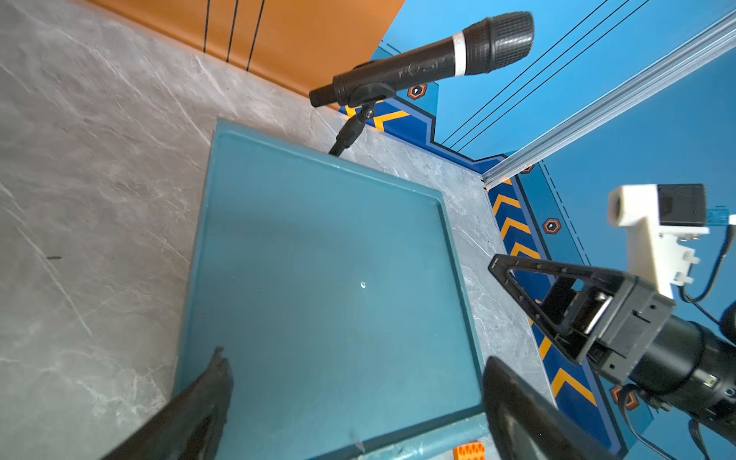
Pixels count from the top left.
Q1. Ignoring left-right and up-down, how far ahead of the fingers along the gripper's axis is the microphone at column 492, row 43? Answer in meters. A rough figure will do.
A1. 0.22

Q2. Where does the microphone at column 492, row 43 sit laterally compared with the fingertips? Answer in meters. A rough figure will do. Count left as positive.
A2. -0.12

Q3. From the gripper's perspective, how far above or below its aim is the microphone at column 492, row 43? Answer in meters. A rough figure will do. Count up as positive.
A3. 0.12

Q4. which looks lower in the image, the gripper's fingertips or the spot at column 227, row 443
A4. the spot at column 227, row 443

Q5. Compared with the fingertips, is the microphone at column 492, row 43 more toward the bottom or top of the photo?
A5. top

